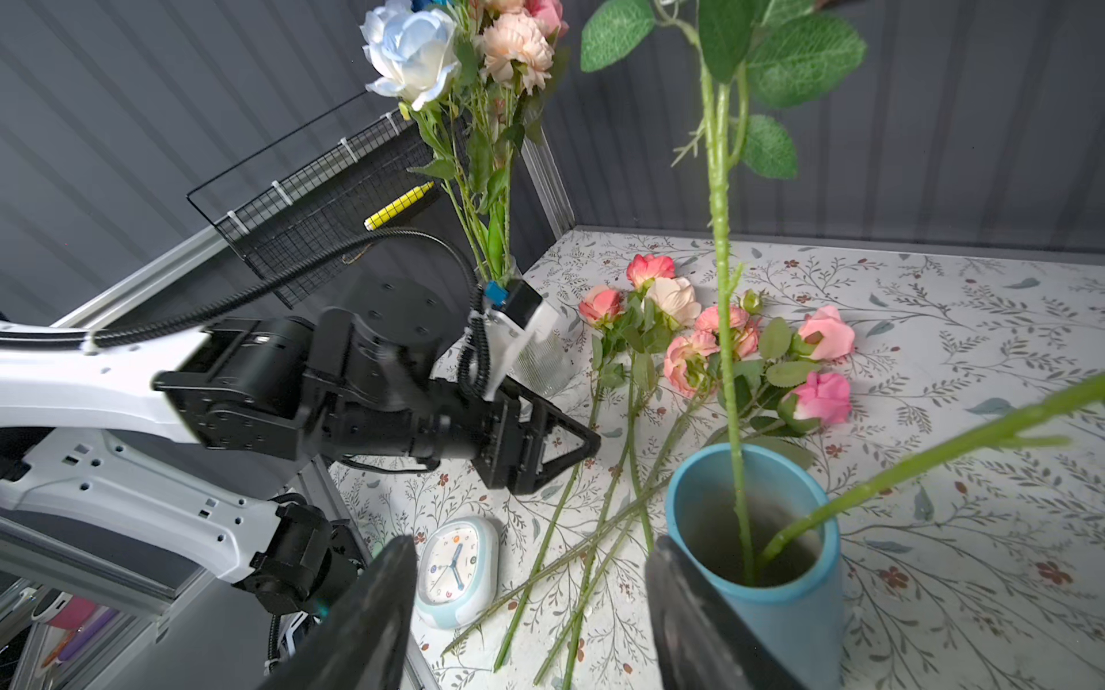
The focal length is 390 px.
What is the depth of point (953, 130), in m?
0.433
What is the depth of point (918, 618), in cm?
28.1
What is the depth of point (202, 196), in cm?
55.1
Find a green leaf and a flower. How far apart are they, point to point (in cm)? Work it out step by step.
Green leaf: pixel (811, 53), depth ≈ 15.0 cm
Flower: pixel (408, 51), depth ≈ 29.6 cm
Offset in the image plane ≈ 22.7 cm
Depth offset = 29.6 - 15.0 = 14.6 cm
Total distance = √(offset in the image plane² + depth offset²) = √(22.7² + 14.6²) = 27.0 cm
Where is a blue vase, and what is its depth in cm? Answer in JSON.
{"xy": [792, 614], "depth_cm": 15.9}
